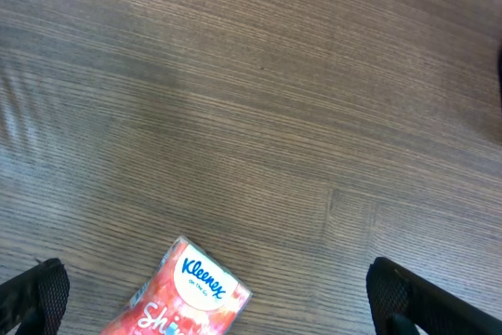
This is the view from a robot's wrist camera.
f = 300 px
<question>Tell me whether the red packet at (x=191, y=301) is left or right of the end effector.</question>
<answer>left</answer>
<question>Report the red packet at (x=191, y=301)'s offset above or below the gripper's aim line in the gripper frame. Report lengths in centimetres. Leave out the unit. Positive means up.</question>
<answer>-6.2</answer>
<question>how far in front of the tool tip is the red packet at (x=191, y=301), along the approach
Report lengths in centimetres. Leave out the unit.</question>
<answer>4.1</answer>
